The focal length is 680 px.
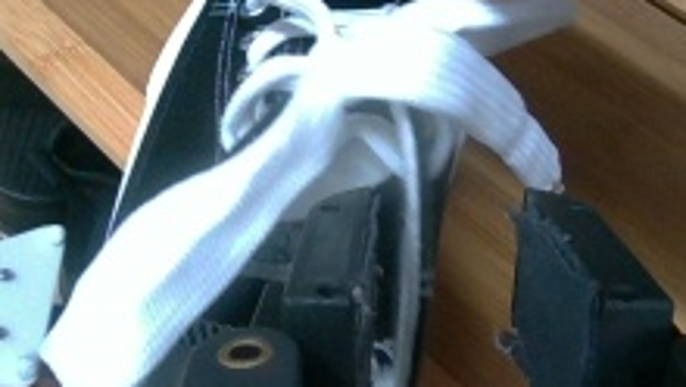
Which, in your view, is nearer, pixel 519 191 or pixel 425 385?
pixel 425 385

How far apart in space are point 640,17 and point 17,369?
261 mm

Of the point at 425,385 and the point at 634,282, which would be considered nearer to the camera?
the point at 634,282

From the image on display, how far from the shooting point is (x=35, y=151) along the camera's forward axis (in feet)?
1.125

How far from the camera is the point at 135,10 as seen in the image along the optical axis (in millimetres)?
250

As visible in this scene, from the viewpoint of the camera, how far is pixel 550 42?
260mm

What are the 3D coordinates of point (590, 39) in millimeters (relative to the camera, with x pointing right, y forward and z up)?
(97, 263, 60)

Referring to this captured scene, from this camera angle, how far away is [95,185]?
0.915 feet

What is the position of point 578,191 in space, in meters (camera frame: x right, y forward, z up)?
(0.077, 0.218, 0.000)

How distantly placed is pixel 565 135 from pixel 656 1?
9.0cm

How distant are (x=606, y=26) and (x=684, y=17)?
35 millimetres

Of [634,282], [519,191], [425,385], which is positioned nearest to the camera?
[634,282]

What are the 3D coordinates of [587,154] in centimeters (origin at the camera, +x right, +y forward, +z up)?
(8.4, 22.8, 1.3)

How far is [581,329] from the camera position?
0.077 m

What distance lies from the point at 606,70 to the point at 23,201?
0.291 m

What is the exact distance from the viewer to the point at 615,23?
26.8 cm

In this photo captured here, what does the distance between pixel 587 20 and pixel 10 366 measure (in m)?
0.241

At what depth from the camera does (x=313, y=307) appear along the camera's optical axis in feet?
0.243

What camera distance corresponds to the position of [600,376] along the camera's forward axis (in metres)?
0.075

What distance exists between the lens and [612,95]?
0.245 m

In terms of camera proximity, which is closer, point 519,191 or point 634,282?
point 634,282

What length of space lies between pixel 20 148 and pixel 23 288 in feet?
0.460

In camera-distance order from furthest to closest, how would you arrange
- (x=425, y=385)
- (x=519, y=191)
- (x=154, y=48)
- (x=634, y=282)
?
(x=154, y=48)
(x=519, y=191)
(x=425, y=385)
(x=634, y=282)
